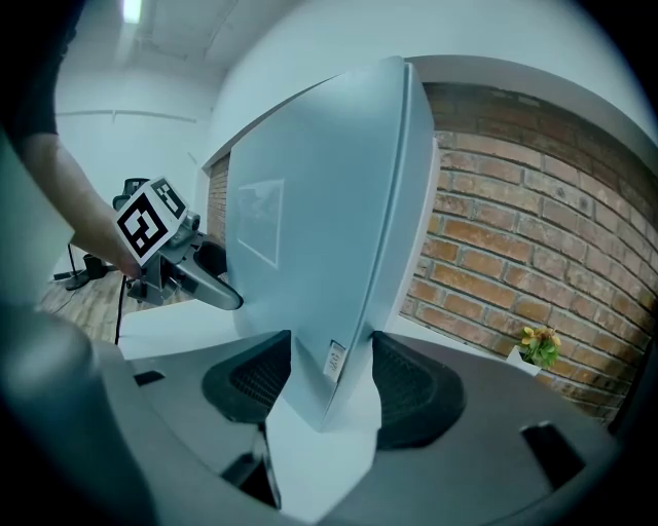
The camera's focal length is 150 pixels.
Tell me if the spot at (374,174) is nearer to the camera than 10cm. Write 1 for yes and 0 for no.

1

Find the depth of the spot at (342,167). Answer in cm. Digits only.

7.0

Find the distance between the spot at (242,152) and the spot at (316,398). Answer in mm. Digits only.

243

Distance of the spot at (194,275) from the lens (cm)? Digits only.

14.3

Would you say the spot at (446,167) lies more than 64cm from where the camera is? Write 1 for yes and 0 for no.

0

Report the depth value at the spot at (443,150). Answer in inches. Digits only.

12.0

